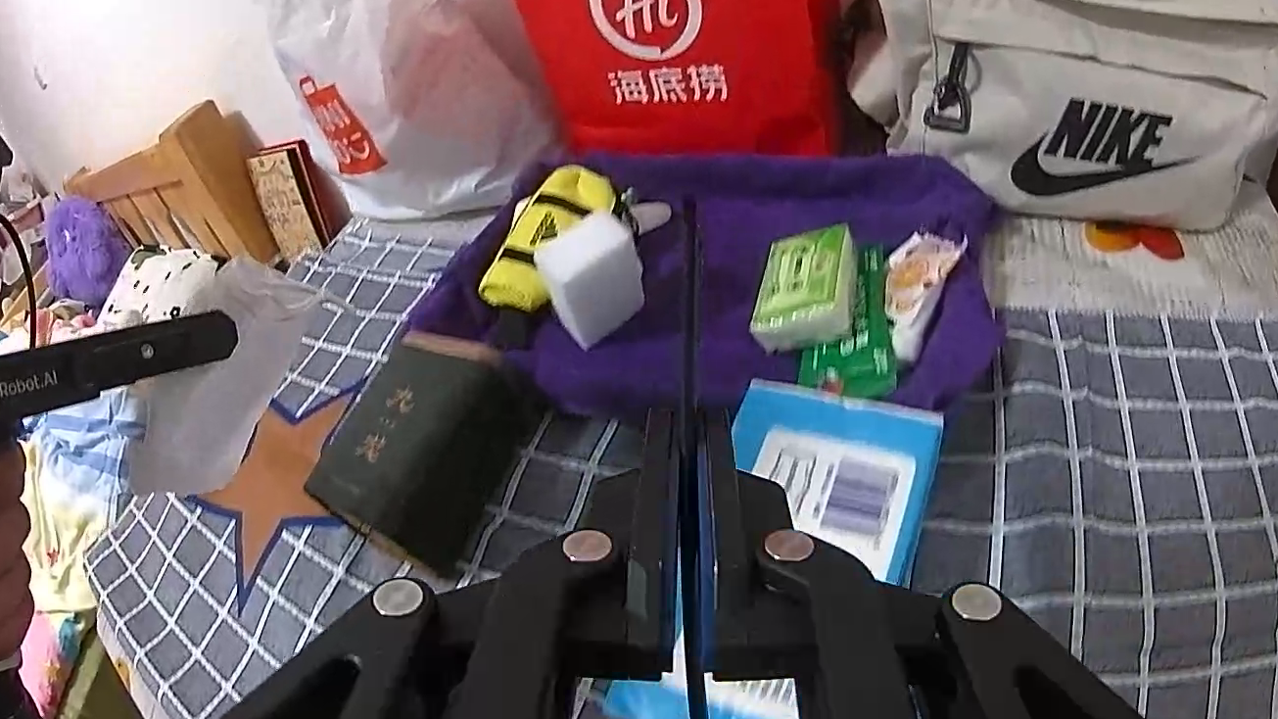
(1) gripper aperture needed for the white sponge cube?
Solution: approx. 0.055 m
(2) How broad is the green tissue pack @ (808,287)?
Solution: approx. 0.058 m
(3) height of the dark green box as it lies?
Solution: approx. 0.061 m
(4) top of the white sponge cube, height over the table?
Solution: approx. 0.085 m
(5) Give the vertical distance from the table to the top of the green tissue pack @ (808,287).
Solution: approx. 0.044 m
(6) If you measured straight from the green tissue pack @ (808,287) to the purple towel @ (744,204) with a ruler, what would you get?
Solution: approx. 0.138 m
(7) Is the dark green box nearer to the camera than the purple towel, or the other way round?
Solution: the dark green box
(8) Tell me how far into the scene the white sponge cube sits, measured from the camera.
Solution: approx. 0.326 m
